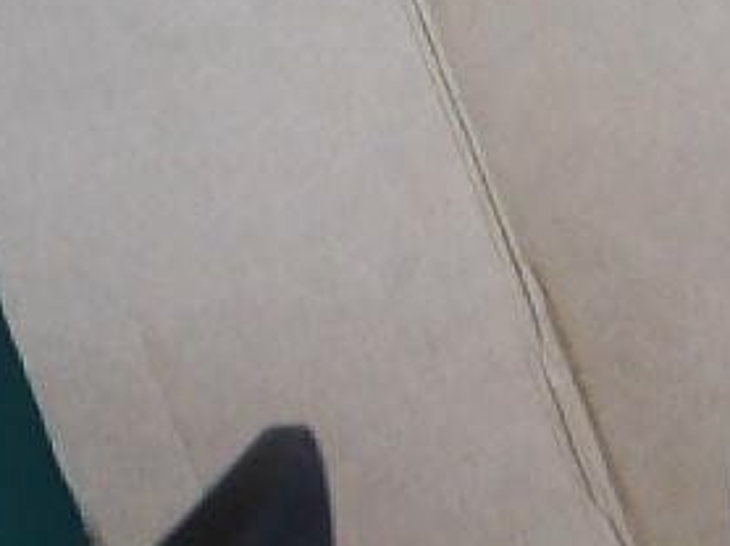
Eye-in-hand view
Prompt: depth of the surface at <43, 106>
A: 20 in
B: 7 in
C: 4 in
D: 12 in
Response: D

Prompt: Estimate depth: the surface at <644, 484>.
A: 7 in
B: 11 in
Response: B

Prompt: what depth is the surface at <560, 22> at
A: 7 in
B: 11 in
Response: B

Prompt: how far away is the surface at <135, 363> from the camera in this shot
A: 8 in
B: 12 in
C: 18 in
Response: B

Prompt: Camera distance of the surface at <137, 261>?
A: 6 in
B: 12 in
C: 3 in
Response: B

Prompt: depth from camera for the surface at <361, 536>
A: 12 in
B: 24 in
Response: A

